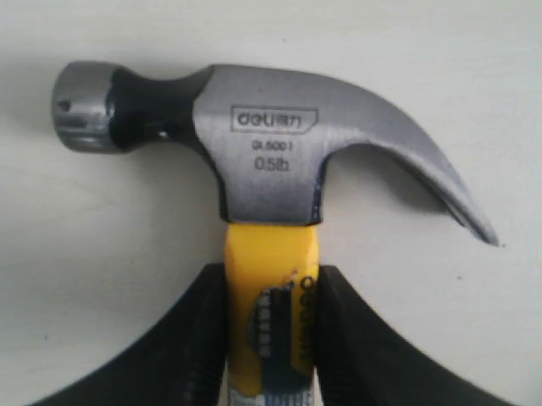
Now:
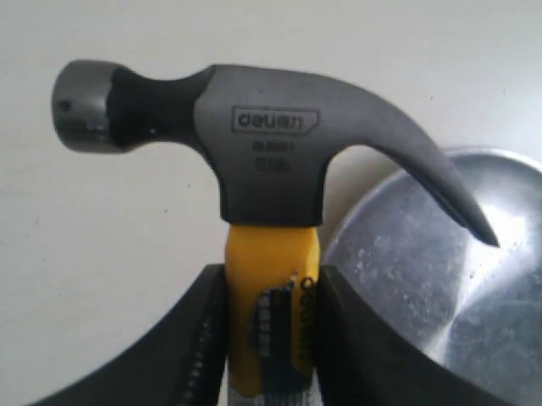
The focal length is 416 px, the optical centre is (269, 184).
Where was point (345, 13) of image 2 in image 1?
out of view
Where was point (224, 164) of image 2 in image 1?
moved
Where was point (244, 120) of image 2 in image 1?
moved
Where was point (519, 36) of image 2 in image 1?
out of view
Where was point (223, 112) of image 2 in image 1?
moved
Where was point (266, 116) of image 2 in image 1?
moved
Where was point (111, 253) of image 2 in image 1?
hidden
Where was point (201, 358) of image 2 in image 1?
on the gripper
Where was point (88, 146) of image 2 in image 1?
on the gripper
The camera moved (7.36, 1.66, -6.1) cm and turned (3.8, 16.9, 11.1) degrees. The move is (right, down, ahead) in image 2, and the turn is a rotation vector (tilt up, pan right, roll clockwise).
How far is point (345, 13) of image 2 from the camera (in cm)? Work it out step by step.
Same point in image 1: out of view, so can't triangulate
Estimated depth ≈ 21.9 cm
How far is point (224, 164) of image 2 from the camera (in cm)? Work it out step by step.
Same point in image 1: it moved, so can't triangulate
Estimated depth ≈ 8.6 cm
